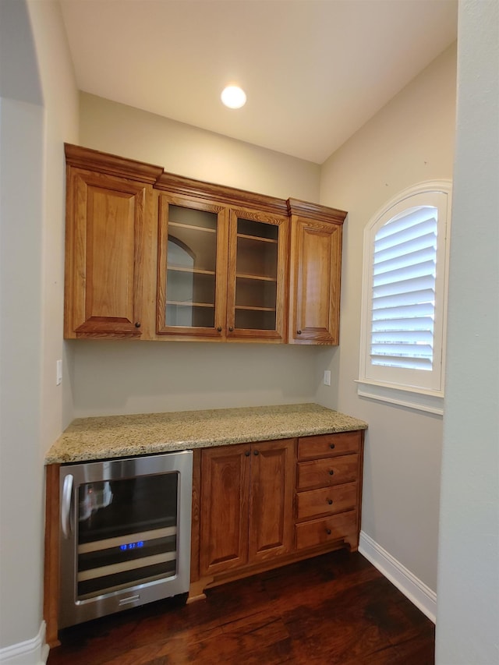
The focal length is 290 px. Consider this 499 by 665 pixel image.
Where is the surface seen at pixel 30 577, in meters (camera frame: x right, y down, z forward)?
(-0.97, 1.08, 1.27)

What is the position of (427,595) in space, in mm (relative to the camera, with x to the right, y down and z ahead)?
(973, 1436, 1574)

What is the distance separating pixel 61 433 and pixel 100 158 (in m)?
1.59

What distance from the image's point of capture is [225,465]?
1669mm

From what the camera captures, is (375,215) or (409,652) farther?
(375,215)

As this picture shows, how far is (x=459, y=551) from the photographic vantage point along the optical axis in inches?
20.5

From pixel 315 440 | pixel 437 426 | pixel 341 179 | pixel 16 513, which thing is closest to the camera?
pixel 16 513

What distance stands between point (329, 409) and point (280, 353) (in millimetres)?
619

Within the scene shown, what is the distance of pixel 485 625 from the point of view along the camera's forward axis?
1.55ft

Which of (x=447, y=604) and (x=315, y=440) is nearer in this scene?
(x=447, y=604)

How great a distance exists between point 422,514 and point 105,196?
8.52 feet

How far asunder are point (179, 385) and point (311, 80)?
221cm

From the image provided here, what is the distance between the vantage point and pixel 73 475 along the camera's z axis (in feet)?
4.52

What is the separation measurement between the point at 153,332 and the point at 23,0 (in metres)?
1.46

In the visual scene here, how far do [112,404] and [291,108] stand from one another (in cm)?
241

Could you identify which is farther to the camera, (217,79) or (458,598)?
(217,79)

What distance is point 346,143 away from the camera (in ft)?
7.54

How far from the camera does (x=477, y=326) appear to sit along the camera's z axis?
1.65 ft

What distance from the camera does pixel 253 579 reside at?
5.83 ft

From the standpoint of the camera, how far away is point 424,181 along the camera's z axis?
168 centimetres

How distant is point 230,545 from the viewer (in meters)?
1.69

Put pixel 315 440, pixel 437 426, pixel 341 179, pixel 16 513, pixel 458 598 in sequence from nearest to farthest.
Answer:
pixel 458 598, pixel 16 513, pixel 437 426, pixel 315 440, pixel 341 179

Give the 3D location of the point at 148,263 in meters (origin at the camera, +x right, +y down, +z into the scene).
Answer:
(-0.63, -0.43, 1.79)
